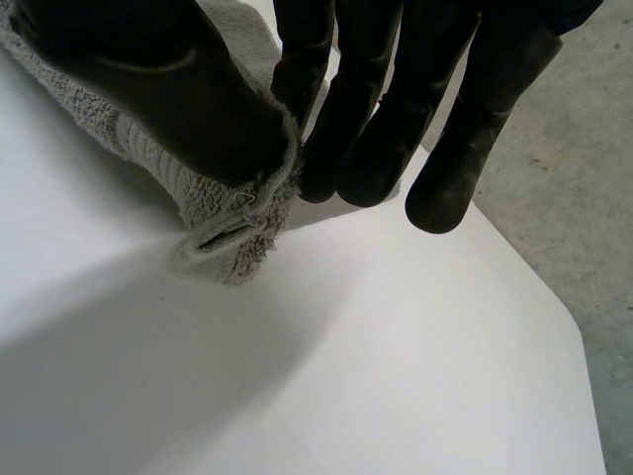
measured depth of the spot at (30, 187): 169 mm
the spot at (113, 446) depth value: 133 mm
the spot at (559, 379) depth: 422 mm
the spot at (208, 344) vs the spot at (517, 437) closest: The spot at (208, 344)
